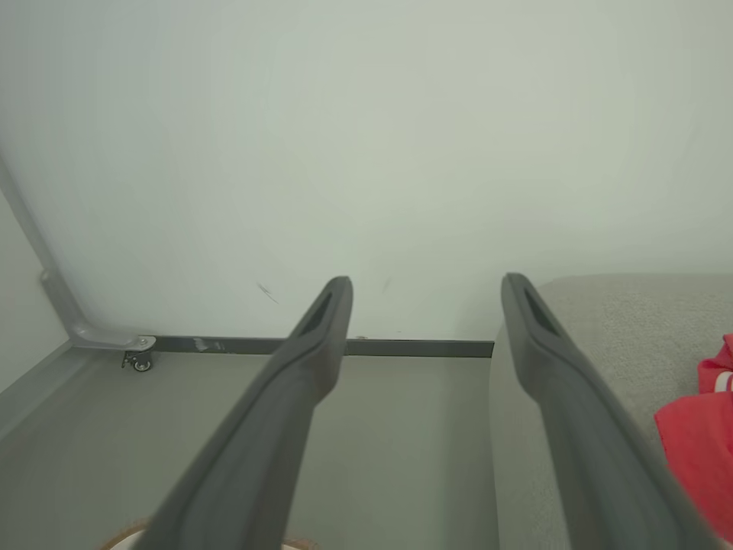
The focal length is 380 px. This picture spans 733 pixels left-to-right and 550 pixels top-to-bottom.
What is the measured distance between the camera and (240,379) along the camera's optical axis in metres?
0.851

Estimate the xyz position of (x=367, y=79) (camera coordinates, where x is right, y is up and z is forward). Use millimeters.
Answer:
(3, 291, 567)

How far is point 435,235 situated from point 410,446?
1.208 feet

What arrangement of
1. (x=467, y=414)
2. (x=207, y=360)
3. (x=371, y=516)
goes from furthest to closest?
1. (x=207, y=360)
2. (x=467, y=414)
3. (x=371, y=516)

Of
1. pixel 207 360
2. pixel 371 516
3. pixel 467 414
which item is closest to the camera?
pixel 371 516

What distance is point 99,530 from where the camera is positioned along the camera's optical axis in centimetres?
60.2

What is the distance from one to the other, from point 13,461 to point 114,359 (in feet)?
0.888

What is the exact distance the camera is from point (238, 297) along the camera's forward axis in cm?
83.9

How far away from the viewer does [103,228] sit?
2.646ft

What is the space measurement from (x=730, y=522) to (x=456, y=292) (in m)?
0.574

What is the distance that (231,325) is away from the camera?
88.3 cm

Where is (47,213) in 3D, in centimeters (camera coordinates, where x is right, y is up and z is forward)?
(-63.6, 12.4, 81.1)

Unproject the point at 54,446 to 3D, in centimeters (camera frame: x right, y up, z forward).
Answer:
(-58.0, -32.0, 75.0)

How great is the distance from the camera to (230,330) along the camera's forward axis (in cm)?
89.1

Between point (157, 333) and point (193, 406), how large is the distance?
0.748ft

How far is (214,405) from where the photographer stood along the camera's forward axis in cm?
79.6

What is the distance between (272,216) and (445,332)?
0.409 m

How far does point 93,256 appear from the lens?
2.778 feet

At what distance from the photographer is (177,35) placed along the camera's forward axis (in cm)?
59.4

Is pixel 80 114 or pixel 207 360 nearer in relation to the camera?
pixel 80 114

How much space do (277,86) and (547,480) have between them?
0.618 m

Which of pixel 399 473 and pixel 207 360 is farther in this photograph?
pixel 207 360
